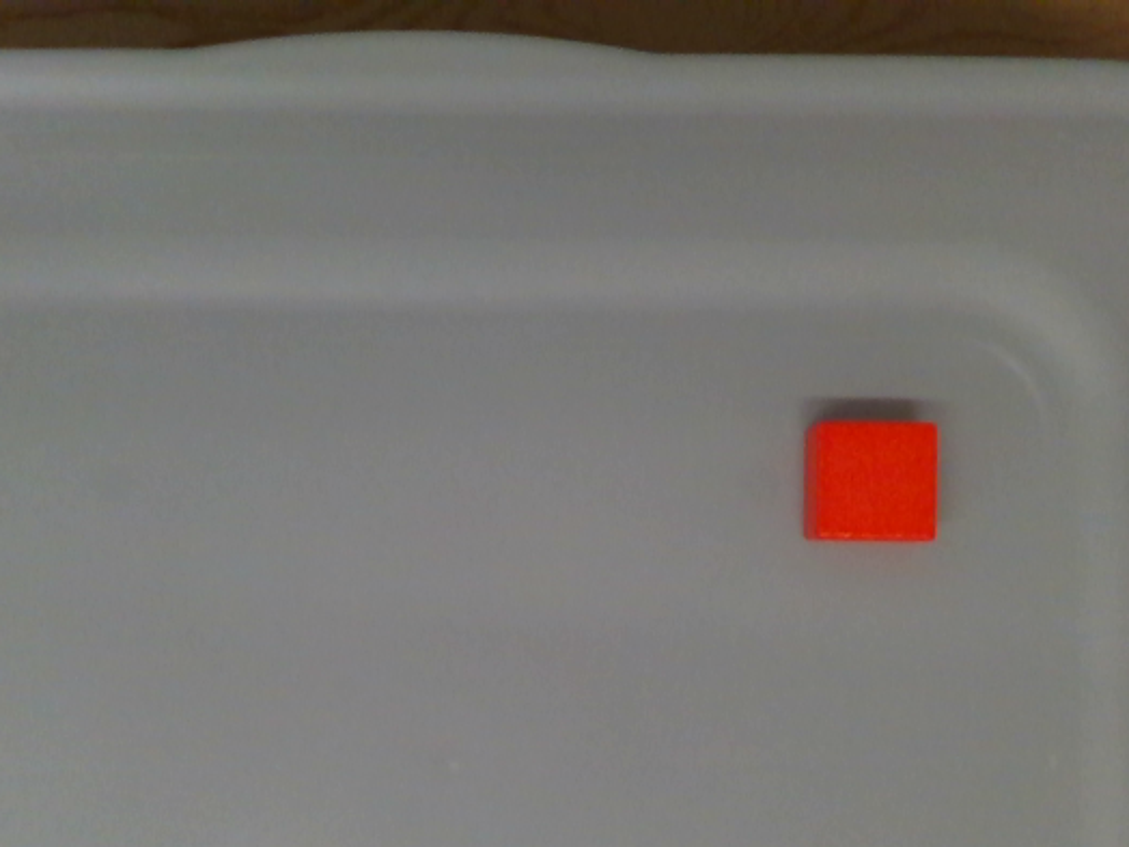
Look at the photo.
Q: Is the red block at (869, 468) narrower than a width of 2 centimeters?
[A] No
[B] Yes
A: A
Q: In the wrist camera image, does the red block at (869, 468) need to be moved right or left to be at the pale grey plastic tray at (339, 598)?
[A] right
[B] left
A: B
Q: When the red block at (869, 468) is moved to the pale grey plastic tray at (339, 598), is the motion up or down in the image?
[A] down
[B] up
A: A
